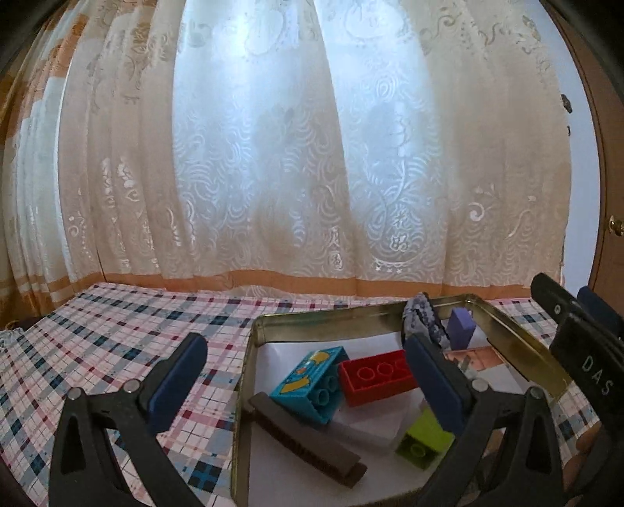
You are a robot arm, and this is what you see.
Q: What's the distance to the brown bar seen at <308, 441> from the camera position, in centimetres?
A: approximately 12.6 centimetres
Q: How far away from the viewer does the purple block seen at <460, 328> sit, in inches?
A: approximately 8.5 inches
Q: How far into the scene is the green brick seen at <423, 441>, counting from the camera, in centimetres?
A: approximately 10.9 centimetres
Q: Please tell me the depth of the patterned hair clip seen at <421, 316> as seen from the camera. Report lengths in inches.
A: approximately 8.7 inches
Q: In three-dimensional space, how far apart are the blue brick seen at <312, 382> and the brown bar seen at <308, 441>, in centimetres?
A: approximately 4.4 centimetres
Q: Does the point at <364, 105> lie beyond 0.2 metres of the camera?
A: yes
